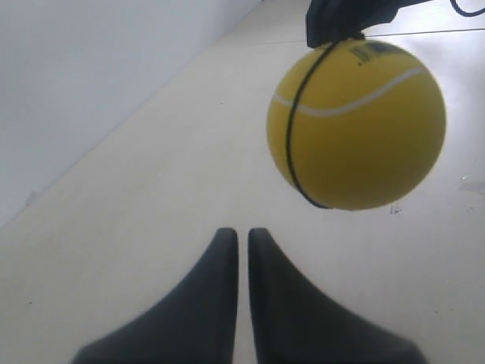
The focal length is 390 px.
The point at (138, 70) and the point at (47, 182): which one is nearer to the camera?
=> Pretty sure it's the point at (47, 182).
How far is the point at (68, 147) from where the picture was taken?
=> Roughly 23.1 inches from the viewpoint.
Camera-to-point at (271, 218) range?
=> Roughly 16.7 inches from the viewpoint.
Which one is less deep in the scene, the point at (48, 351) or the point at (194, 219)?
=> The point at (48, 351).
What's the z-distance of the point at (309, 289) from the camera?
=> 3.0 inches or so.
